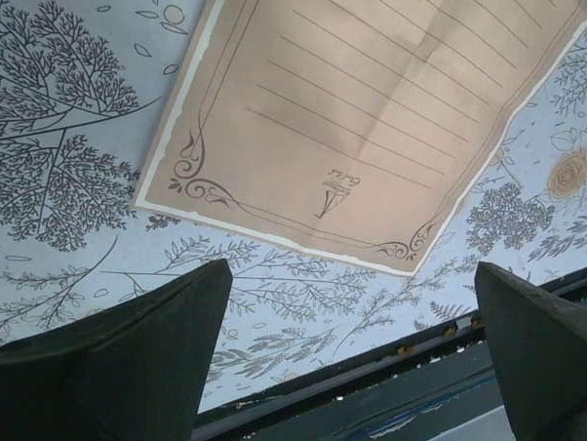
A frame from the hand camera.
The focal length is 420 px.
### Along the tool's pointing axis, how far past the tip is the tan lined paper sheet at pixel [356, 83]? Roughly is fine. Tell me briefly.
Looks like 11 cm.

